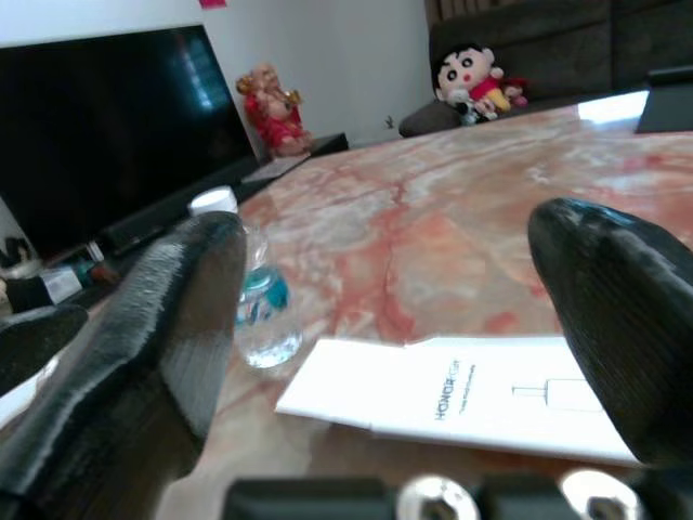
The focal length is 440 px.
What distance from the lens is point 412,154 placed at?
0.803 meters

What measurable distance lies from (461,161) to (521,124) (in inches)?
7.07

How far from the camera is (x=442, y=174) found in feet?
2.142

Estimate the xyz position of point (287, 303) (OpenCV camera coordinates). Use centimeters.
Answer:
(-4.4, 3.7, 34.5)

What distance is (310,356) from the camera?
0.287 metres

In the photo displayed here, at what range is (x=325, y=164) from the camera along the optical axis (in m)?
0.950

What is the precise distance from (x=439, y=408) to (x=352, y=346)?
8.1cm

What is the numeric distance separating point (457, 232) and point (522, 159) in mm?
215

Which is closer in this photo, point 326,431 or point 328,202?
point 326,431

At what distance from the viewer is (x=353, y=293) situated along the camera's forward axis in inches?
16.45

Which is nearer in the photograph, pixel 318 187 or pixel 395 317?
pixel 395 317

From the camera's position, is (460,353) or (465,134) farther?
(465,134)

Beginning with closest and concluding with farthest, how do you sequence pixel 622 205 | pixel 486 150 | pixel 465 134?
1. pixel 622 205
2. pixel 486 150
3. pixel 465 134

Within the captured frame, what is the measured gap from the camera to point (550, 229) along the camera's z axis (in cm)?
9.2

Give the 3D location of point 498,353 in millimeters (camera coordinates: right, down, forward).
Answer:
(84, 52, 237)

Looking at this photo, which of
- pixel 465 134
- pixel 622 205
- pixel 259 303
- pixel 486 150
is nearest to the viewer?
pixel 259 303

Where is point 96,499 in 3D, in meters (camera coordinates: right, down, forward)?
(-0.030, 0.030, 0.054)

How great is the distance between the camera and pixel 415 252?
45.5cm

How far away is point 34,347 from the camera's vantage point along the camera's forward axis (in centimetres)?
20.4

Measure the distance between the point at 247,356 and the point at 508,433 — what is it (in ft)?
0.725

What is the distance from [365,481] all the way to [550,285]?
0.064m

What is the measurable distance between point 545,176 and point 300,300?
334 mm

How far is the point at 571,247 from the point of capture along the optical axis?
83 mm
